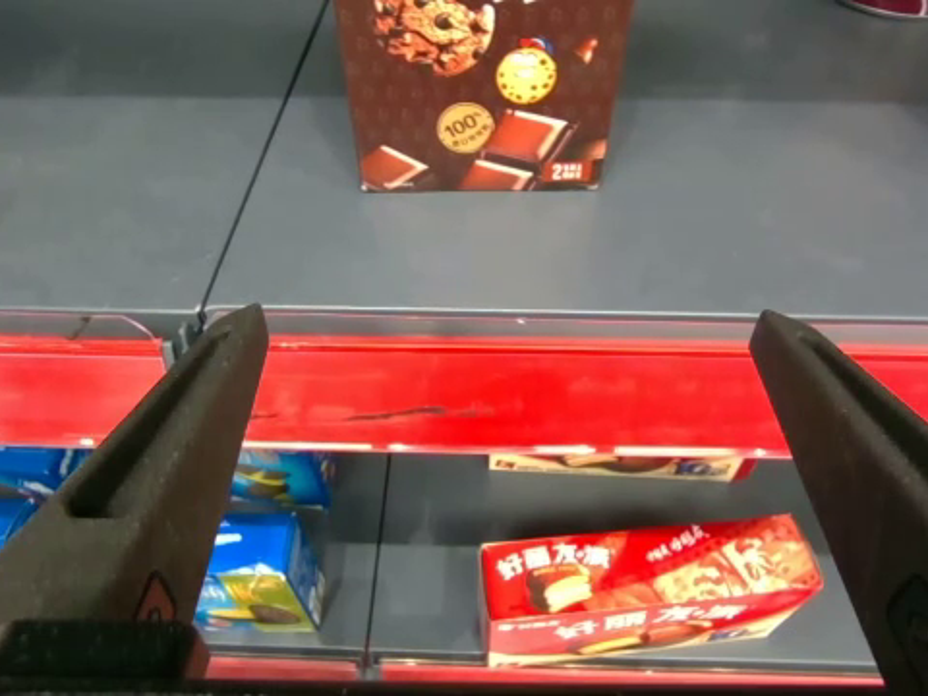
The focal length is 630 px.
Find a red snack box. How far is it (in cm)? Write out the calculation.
Pixel: (696, 582)
Endpoints: (483, 606), (818, 574)
Size in the image = sqrt((818 - 483)^2 + (606 - 574)^2) = 337 px
True size ≈ 25.0 cm
Depth = focal length * true size / size in the image = 630 * 25.0 / 337 = 46.7 cm
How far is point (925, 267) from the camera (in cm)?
28.1
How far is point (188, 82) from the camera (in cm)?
38.6
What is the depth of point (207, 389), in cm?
9.7
